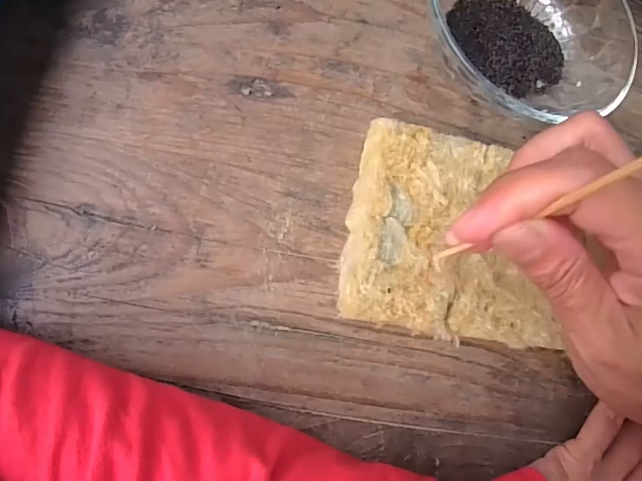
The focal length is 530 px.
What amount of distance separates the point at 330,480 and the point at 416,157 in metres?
0.116

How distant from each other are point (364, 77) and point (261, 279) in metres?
0.093

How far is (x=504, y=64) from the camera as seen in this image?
20.9 cm

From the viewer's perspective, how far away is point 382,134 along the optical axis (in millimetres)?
189

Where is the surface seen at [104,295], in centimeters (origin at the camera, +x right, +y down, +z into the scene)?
(-8.3, 2.0, 19.0)

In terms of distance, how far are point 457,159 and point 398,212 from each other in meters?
0.031

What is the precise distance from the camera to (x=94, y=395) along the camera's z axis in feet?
0.458

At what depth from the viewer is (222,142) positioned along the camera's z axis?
20.1cm

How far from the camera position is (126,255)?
19.2 centimetres

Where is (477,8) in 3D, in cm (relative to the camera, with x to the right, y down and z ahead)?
(6.8, -10.3, 20.9)

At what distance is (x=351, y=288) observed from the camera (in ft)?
0.603

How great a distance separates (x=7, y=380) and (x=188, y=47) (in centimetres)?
14.4

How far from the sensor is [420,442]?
0.203 m

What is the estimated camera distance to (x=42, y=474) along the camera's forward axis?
0.119 metres

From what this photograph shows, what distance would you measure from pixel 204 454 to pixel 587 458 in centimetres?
14.9

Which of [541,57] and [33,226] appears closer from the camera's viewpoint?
[33,226]

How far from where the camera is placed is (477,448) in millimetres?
206

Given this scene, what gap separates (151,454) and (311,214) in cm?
10.8

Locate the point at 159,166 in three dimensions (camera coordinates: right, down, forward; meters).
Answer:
(-0.063, -0.029, 0.197)
